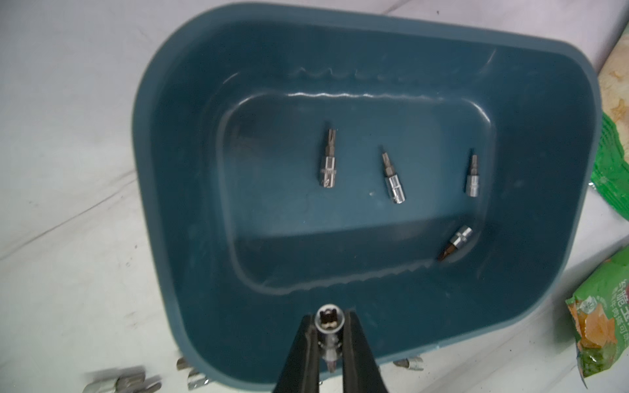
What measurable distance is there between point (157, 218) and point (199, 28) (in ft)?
0.214

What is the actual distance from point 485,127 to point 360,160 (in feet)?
0.375

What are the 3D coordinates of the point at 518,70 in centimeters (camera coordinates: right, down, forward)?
(11.9, -7.0, 13.2)

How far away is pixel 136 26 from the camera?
11.7 cm

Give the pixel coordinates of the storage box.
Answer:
[177, 170]

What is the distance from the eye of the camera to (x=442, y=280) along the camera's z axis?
0.189 metres

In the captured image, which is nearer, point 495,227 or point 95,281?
point 95,281

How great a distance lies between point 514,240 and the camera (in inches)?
7.10

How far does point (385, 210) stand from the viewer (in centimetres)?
17.9

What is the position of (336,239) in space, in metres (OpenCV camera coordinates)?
(0.014, 0.033, 0.175)

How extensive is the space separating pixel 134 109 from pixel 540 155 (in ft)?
0.777

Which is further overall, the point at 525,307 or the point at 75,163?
the point at 525,307

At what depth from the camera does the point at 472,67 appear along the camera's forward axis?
0.426ft

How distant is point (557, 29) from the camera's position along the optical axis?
180 millimetres

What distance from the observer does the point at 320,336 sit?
0.077 m

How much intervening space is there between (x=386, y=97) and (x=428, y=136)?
4.6 centimetres

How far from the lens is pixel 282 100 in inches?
5.58

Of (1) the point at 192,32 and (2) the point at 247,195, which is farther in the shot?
(2) the point at 247,195
